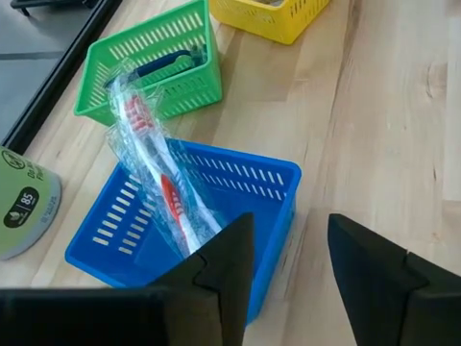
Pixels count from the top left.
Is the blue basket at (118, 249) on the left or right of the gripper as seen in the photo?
I'd say left.
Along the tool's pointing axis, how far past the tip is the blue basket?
Close to 4.9 inches.
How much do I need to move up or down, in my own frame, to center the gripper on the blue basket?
3.6 inches down in the wrist view.
